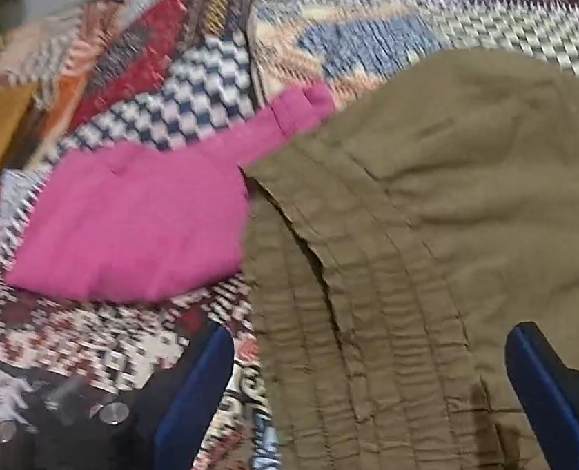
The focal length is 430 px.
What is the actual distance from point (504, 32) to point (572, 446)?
45.9 centimetres

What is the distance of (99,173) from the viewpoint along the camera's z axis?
32.2 centimetres

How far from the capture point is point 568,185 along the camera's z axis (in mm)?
197

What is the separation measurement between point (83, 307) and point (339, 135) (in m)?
0.201

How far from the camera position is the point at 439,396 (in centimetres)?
14.3

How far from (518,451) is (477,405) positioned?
0.024 meters

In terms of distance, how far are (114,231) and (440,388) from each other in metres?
0.222

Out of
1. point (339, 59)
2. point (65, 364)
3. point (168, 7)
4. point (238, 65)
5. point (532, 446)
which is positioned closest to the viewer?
point (532, 446)

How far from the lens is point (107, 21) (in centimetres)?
69.4

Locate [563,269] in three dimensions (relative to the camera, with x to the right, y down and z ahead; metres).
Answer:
(0.127, 0.018, 0.169)

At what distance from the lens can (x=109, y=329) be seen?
9.44 inches

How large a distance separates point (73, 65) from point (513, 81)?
71.9cm

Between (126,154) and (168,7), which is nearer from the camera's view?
(126,154)

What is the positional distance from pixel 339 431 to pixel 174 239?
158 mm

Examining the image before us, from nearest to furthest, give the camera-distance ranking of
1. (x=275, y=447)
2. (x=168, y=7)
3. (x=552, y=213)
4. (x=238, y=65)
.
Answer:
(x=275, y=447), (x=552, y=213), (x=238, y=65), (x=168, y=7)

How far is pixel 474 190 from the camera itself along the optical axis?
198 mm

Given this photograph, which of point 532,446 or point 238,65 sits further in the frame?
point 238,65

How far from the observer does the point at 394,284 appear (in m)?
0.173

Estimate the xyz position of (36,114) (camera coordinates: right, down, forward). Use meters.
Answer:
(-0.433, -0.190, 0.600)

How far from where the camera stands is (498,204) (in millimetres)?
192

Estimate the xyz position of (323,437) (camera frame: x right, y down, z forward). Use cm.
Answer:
(1.0, 7.7, 14.9)

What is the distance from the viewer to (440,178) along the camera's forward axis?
20.6 cm

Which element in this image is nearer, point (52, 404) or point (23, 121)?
point (52, 404)
